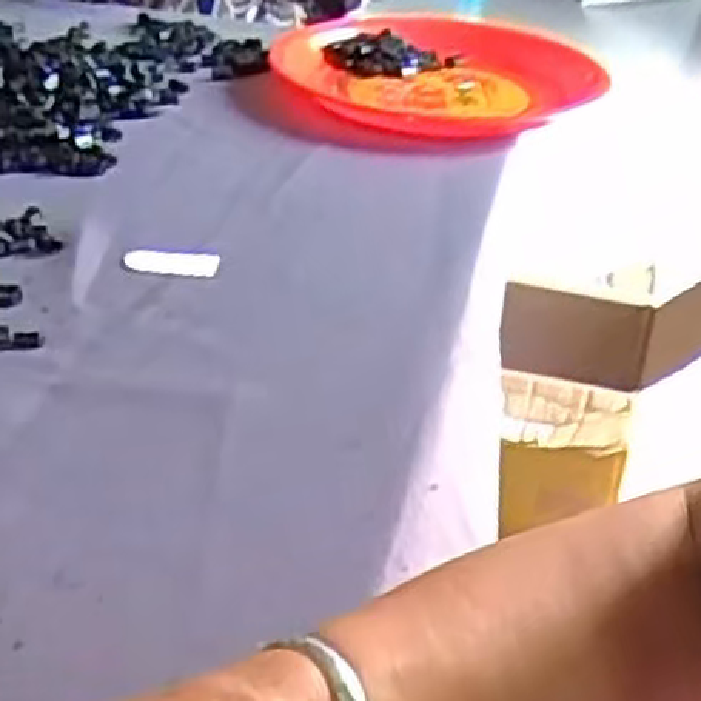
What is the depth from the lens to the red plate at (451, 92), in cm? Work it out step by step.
Edges: (267, 60), (609, 90)
Real span parallel to the image plane ≈ 26.8 cm
Span in pixels = √((609 - 267)² + (90 - 60)²) = 343 px
Focal length ≈ 1180 px
Distance from the camera = focal length × real span / span in pixels = 1180 × 26.8 / 343 = 92.2 cm
